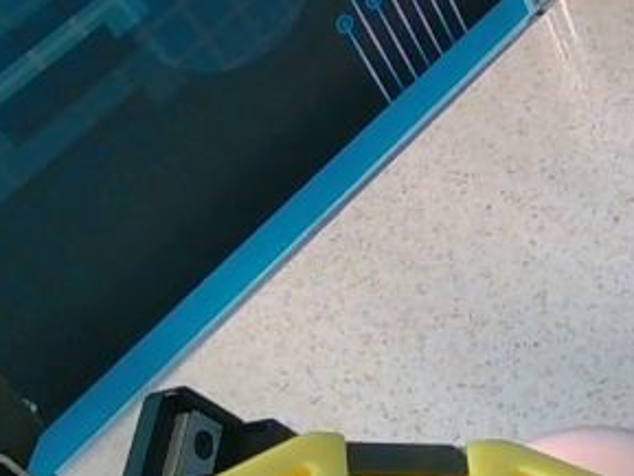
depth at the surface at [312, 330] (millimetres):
656
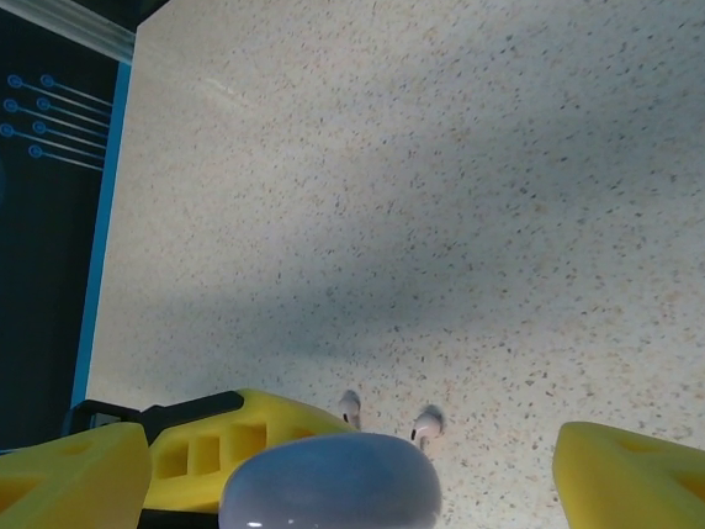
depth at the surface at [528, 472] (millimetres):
266
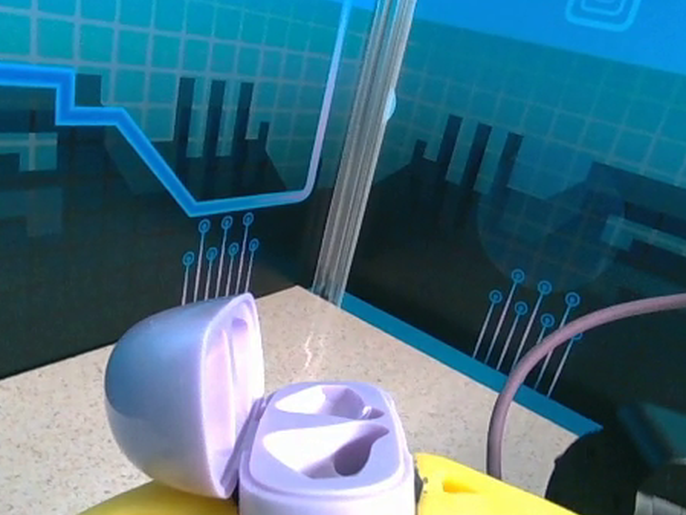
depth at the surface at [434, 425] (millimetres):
652
